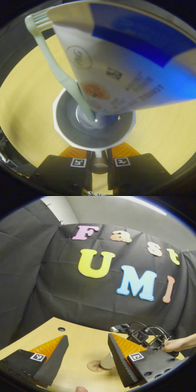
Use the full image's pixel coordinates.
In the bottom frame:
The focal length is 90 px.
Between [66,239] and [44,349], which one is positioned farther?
[66,239]

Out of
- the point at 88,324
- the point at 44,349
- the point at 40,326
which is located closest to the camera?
the point at 44,349

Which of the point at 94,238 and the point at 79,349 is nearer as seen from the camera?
the point at 79,349

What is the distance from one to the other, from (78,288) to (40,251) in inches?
28.91

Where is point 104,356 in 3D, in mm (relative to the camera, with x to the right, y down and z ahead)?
(47, 403, 375)

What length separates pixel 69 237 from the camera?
87.3cm

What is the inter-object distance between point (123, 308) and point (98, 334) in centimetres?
36.7

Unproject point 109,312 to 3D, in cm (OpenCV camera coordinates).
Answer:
(11.4, 20.0, 80.5)

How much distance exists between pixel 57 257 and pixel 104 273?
569mm

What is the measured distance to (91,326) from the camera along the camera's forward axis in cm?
80.1

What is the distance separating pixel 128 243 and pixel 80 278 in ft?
2.492

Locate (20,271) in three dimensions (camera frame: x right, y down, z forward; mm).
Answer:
(-751, -261, 574)

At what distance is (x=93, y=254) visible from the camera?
83.2cm

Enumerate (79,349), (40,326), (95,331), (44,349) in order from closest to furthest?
(44,349) → (79,349) → (40,326) → (95,331)

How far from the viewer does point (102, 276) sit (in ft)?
2.747

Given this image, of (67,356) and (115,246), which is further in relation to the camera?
(115,246)

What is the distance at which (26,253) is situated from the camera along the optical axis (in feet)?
1.928

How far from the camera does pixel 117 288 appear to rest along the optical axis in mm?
819

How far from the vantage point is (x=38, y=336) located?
38.3cm

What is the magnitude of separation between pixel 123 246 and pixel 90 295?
0.757 metres

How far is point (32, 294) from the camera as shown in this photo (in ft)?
2.650

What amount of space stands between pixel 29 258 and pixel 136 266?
115.5 cm

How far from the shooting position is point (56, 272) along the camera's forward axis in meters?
0.833
